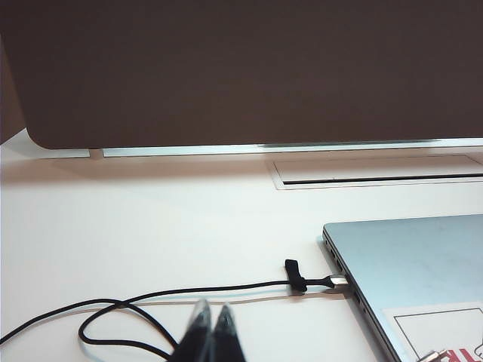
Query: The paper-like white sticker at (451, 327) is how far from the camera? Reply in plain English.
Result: In this image, the depth of the paper-like white sticker at (451, 327) is roughly 269 millimetres.
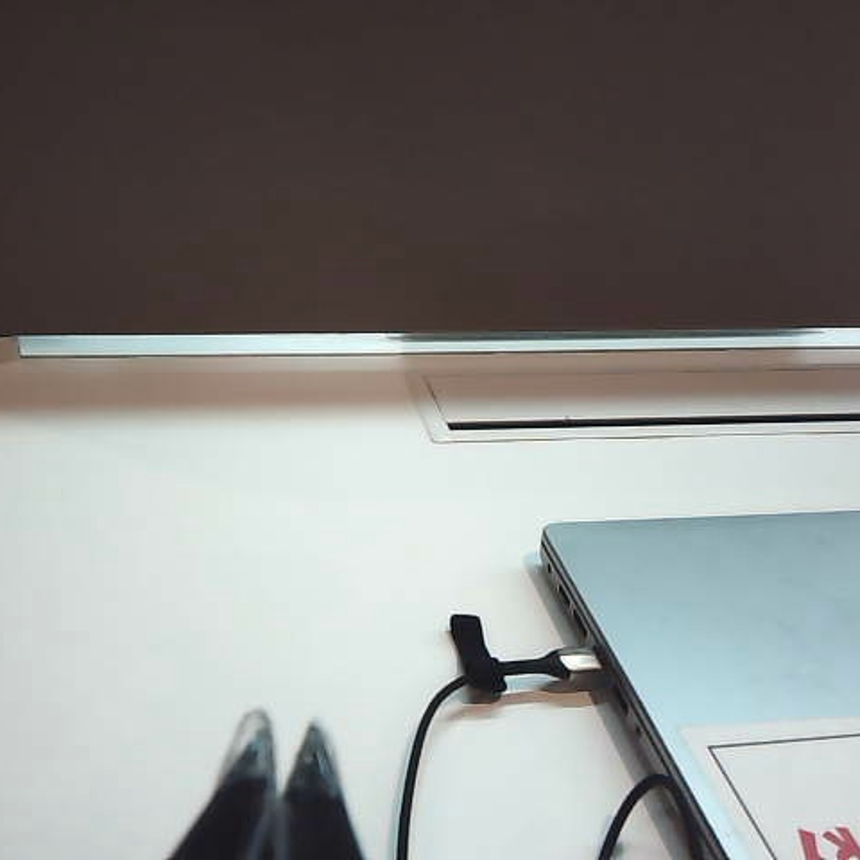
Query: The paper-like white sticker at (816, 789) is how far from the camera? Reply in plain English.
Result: In this image, the depth of the paper-like white sticker at (816, 789) is roughly 265 millimetres.
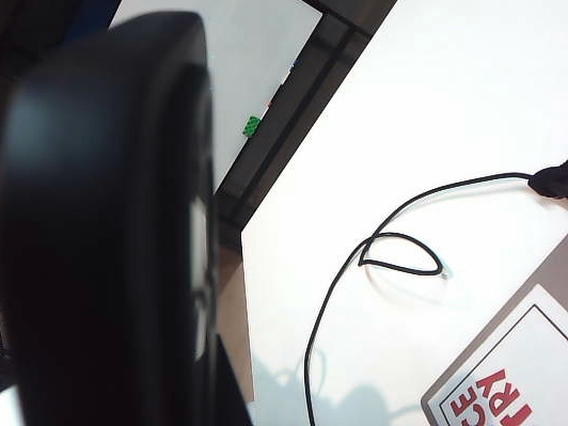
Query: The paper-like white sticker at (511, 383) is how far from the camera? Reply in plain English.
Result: In this image, the depth of the paper-like white sticker at (511, 383) is roughly 236 millimetres.
